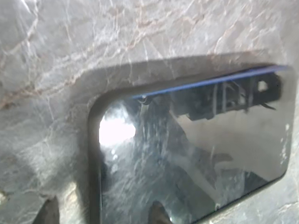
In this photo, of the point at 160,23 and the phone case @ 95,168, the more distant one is the point at 160,23.
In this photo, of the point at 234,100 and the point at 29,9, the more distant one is the point at 234,100.
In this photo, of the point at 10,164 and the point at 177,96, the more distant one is the point at 177,96.
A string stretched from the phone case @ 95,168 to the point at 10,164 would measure 0.034 meters.
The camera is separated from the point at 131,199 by 0.125 meters.
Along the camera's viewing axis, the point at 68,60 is 0.108 meters out.
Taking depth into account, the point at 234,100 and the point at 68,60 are 0.094 meters apart.
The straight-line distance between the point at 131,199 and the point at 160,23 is 0.081 meters.
